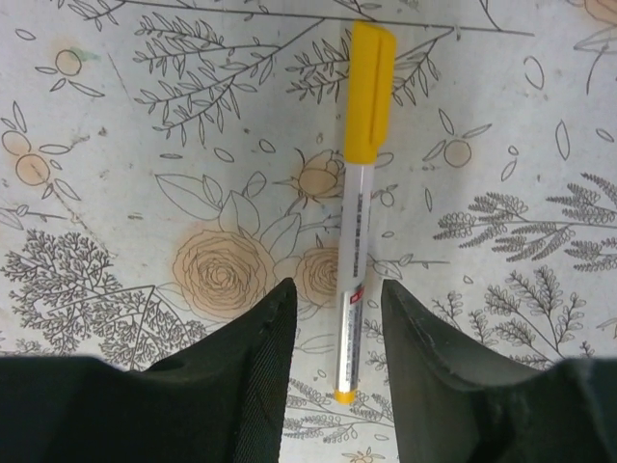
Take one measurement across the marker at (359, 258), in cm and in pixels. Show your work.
True size ≈ 14.1 cm
Edge pixels: (350, 403), (374, 26)
Size in the image = √((374 - 350)² + (403 - 26)²) = 378 px
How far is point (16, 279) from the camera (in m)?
0.166
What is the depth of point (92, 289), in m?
0.167
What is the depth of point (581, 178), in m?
0.143
